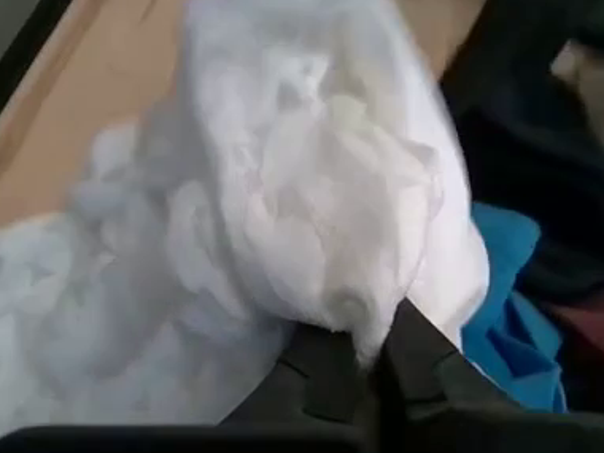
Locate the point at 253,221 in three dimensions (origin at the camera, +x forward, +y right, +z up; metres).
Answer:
(0.097, -0.009, 0.001)

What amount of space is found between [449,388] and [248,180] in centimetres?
5.3

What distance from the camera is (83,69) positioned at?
0.377 meters

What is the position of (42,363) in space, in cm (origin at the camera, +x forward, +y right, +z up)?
(12.2, -6.3, -3.3)

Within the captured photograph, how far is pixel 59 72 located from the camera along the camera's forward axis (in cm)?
37.0

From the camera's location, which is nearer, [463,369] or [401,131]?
[463,369]

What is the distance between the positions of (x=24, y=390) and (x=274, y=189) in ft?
0.263

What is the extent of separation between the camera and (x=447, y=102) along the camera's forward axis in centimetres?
17.6

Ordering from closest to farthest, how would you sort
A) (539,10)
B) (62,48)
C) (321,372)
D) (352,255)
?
(321,372) → (352,255) → (539,10) → (62,48)

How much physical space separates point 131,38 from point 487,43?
0.317 metres

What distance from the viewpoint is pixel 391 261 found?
0.297ft

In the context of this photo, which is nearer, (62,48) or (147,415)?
(147,415)

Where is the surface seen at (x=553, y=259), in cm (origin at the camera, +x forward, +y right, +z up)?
(30.9, 14.8, -2.0)

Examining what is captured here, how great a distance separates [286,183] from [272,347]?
3.2 centimetres

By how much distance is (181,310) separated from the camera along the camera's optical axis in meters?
0.108

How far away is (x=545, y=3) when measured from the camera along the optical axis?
0.159 meters

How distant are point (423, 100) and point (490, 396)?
0.063m

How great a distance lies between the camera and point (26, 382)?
12.1 centimetres

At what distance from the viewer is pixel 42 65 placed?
0.370 meters

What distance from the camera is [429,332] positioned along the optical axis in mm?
85

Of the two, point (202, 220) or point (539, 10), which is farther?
point (539, 10)

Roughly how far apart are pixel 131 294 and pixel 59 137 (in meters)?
0.271

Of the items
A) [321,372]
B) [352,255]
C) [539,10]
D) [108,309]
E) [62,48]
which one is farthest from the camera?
[62,48]
